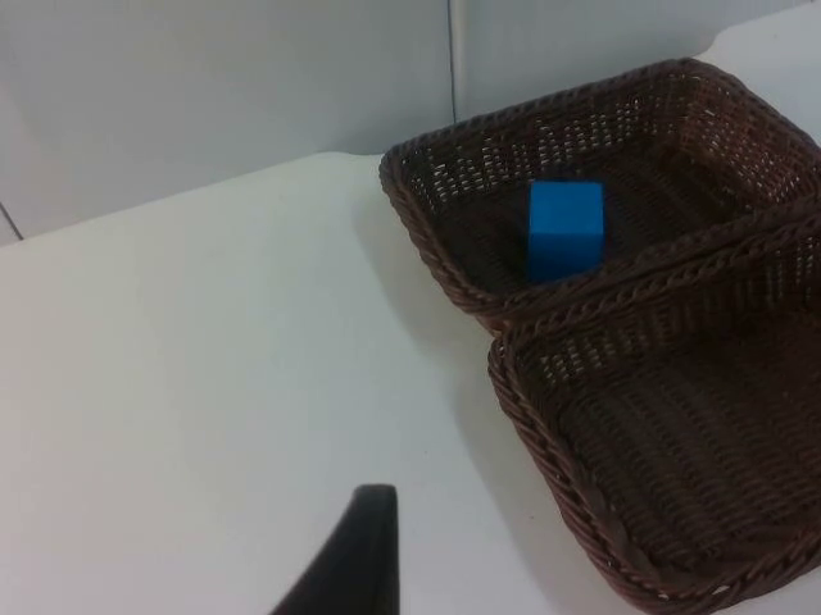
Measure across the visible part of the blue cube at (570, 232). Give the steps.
Real size ~ 4.9 cm
Opposite edges: (529, 232), (603, 232)
Size in the image = 603 - 529 = 74 px
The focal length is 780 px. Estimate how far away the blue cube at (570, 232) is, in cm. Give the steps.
Depth = focal length * real size / size in the image = 780 * 4.9 / 74 = 51.6 cm
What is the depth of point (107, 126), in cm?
62.5
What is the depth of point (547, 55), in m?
0.74
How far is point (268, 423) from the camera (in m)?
0.53
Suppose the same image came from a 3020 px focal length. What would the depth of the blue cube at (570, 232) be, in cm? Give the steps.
Depth = focal length * real size / size in the image = 3020 * 4.9 / 74 = 200.0 cm
